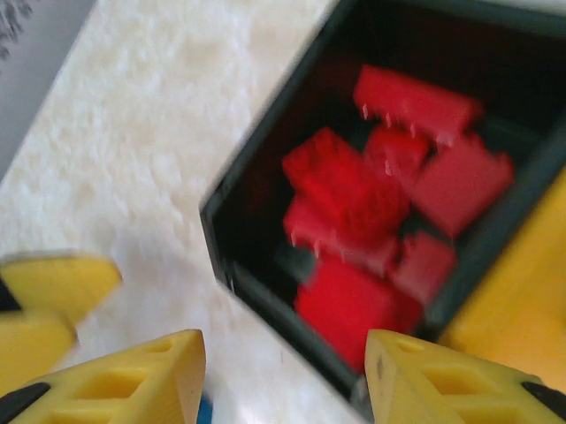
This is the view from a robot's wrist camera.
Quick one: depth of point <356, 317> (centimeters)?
Looks like 15.0 centimeters.

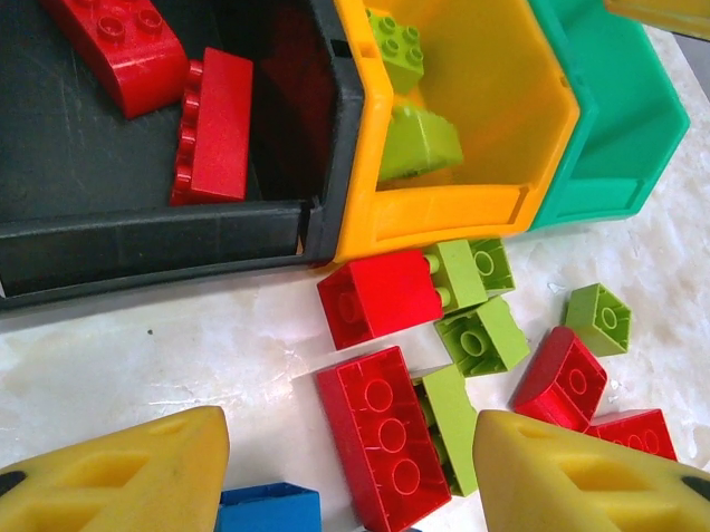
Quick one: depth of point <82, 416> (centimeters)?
Looks like 14.2 centimeters.

